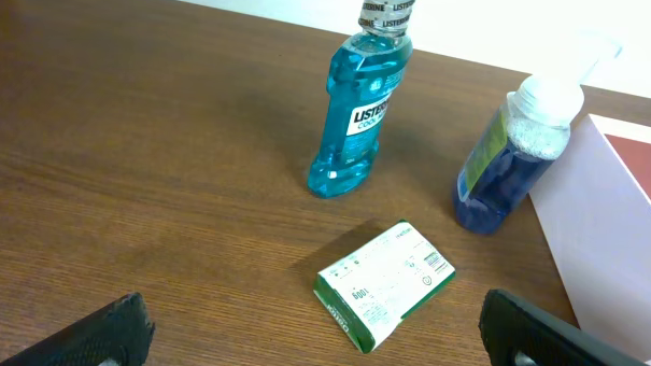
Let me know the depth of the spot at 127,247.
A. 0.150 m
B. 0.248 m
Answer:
B
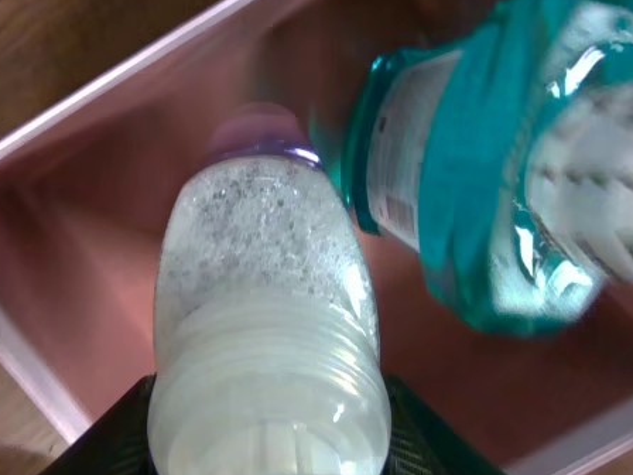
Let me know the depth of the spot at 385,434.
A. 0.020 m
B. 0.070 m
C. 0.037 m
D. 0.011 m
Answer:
B
